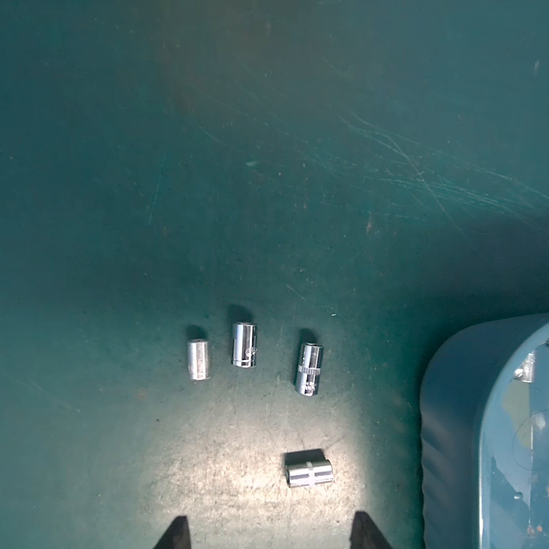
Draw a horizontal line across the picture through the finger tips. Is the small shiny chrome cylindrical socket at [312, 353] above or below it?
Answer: above
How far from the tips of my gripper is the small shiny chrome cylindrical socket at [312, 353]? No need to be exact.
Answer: 0.09 metres
